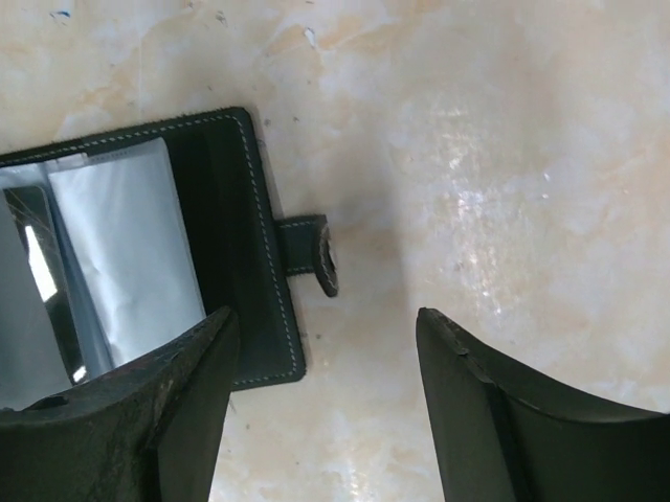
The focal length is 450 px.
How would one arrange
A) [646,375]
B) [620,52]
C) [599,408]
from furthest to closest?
[646,375] → [620,52] → [599,408]

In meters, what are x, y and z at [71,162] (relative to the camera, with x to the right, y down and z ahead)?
(-0.093, -0.031, 0.161)

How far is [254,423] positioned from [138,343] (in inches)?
2.24

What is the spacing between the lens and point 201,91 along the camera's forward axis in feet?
0.518

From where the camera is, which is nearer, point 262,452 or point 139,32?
point 139,32

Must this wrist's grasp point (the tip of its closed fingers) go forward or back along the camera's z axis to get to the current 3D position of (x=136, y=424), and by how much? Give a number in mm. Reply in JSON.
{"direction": "back", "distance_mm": 77}

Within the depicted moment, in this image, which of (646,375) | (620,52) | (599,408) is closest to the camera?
(599,408)

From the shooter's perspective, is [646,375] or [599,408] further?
[646,375]

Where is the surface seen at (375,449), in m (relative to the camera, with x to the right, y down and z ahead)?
(0.017, 0.083, 0.189)

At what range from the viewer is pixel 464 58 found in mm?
153

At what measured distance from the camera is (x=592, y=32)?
0.491 ft

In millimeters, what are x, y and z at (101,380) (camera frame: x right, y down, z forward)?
(-45, 25, 88)

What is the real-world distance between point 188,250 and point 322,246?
0.050 metres

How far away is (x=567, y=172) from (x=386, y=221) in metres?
0.067

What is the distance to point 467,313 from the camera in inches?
6.84

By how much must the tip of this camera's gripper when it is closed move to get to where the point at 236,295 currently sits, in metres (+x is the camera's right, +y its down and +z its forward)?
(-0.035, -0.005, 0.022)

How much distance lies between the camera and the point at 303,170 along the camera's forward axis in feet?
0.535

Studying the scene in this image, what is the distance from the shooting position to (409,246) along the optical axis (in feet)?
0.552

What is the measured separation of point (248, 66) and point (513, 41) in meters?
0.090

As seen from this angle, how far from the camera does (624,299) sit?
17.0cm

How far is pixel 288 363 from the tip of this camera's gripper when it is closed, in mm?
40

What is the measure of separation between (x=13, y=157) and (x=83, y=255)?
0.146 feet

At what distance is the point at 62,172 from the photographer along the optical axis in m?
0.160

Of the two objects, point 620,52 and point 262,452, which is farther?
point 262,452

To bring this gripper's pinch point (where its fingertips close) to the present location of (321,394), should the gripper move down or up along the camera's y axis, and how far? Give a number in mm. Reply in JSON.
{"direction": "down", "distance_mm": 37}

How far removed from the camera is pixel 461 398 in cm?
9.7

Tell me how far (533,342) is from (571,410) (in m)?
0.119
